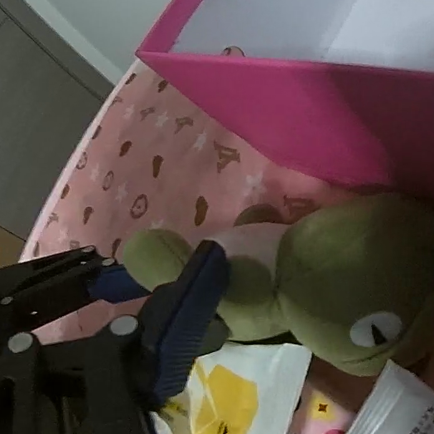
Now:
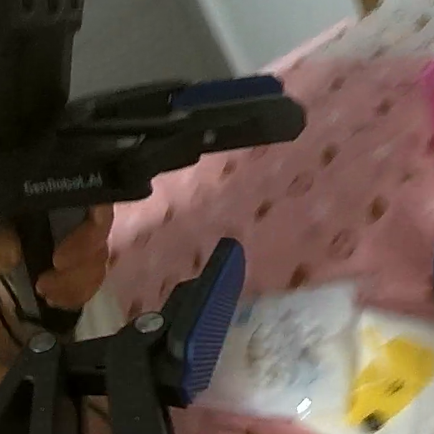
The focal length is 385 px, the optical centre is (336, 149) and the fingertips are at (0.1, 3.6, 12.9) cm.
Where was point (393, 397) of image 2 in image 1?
out of view
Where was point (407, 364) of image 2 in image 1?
[228, 399]
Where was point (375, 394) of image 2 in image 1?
out of view
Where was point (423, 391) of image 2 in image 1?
[250, 430]
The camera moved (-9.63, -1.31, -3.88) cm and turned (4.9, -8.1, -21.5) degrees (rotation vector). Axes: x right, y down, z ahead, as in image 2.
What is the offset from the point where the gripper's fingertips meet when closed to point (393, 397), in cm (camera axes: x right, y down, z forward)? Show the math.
In image 1: out of view, so can't triangulate
Depth: about 15.2 cm
Right of the camera: about 2.7 cm
Down from the camera: about 11.7 cm
From the fingertips = (right, down, depth) - fingertips = (2.7, 11.7, 15.2) - (0.1, 3.6, 12.9) = (2.6, 8.1, 2.3) cm
Would the fingertips close on that exact spot? no
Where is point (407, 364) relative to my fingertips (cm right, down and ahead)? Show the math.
In image 1: (228, 399)
Lens distortion: too large to triangulate
Depth: about 16.5 cm
Right of the camera: about 3.5 cm
Down from the camera: about 10.5 cm
From the fingertips = (right, down, depth) - fingertips = (3.5, 10.5, 16.5) - (0.1, 3.6, 12.9) = (3.4, 6.9, 3.6) cm
Would the fingertips close on that exact spot? no
